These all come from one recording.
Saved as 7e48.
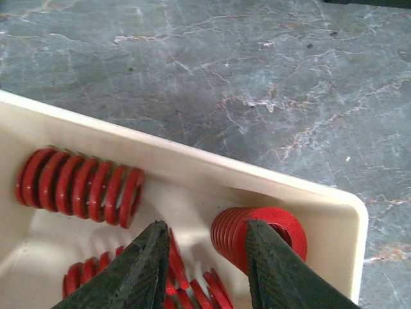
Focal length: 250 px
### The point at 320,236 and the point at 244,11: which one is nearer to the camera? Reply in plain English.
Of the point at 320,236 and the point at 244,11, the camera is closer to the point at 320,236.

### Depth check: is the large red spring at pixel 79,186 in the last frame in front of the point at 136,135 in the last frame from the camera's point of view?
no

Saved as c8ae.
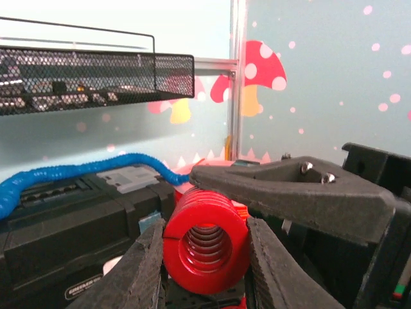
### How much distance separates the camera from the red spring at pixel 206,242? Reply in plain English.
The distance between the lens and the red spring at pixel 206,242 is 10.5cm.

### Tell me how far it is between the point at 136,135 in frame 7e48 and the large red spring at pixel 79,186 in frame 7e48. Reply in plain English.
A straight line from the point at 136,135 in frame 7e48 to the large red spring at pixel 79,186 in frame 7e48 would be 4.7cm long.

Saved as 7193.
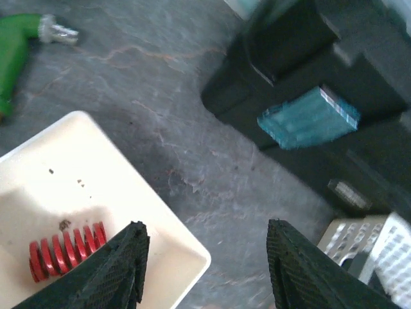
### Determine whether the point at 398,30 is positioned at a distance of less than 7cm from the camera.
no

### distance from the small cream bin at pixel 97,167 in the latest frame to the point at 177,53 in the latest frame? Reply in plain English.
The vector from the small cream bin at pixel 97,167 in the latest frame to the point at 177,53 in the latest frame has a length of 15.9cm.

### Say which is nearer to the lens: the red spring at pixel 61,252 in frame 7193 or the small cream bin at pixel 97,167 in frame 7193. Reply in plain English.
Of the red spring at pixel 61,252 in frame 7193 and the small cream bin at pixel 97,167 in frame 7193, the shallower in depth is the red spring.

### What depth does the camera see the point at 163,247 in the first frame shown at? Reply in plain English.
The camera is separated from the point at 163,247 in the first frame shown by 8.8cm.

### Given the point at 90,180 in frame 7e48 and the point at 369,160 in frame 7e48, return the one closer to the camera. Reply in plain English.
Of the point at 90,180 in frame 7e48 and the point at 369,160 in frame 7e48, the shallower in depth is the point at 90,180 in frame 7e48.

